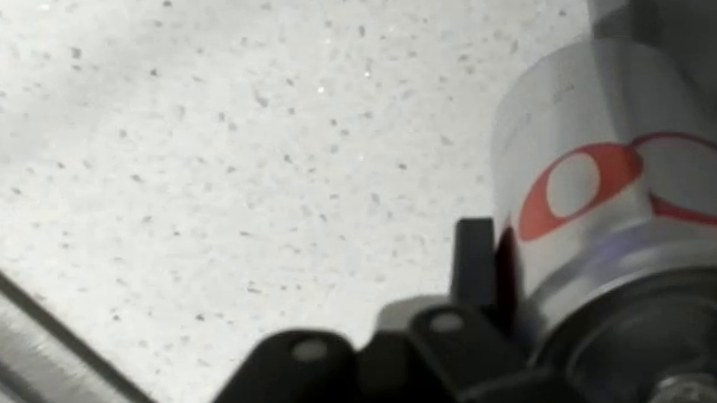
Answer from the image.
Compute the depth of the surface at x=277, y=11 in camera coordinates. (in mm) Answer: 249 mm
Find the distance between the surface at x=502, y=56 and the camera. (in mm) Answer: 248 mm
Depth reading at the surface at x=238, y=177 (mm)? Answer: 274 mm
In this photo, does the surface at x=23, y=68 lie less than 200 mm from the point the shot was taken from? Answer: Nope
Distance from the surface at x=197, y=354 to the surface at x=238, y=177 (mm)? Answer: 69 mm
